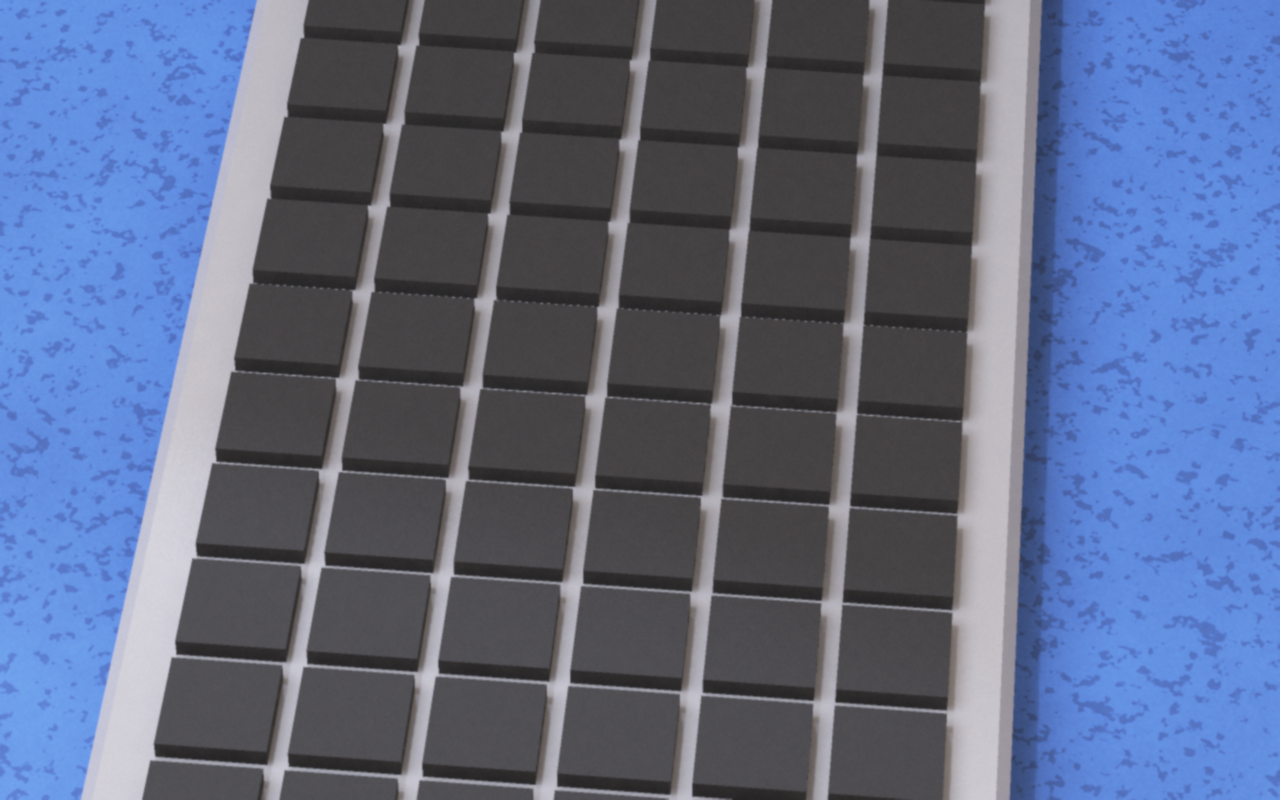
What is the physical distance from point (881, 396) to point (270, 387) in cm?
9.2

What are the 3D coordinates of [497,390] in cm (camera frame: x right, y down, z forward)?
(-2.2, -0.1, 68.6)

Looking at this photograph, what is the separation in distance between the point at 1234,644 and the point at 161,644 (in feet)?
0.52

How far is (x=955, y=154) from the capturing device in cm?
72.5

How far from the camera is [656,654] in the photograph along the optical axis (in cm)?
65.0

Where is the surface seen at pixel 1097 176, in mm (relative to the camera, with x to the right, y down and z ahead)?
(75, -37, 744)

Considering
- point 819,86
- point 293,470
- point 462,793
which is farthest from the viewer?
point 819,86

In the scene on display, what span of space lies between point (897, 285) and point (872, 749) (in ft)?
0.30

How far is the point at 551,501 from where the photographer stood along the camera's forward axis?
67.1cm

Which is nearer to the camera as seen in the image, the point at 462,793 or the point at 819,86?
the point at 462,793

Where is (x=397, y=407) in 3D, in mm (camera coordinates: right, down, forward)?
(-37, 1, 684)

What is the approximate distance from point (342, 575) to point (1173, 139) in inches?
6.84

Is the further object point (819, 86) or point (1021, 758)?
point (819, 86)

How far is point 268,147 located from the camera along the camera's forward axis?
0.73m

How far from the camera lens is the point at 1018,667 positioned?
67.2 centimetres

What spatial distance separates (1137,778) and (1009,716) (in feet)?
0.08

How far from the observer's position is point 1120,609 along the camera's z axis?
2.230 feet

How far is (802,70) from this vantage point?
0.74 m

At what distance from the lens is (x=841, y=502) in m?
0.68

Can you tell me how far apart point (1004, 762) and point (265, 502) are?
0.381 ft

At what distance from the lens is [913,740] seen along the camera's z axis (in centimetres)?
64.0

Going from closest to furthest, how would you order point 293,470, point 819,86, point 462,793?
point 462,793, point 293,470, point 819,86
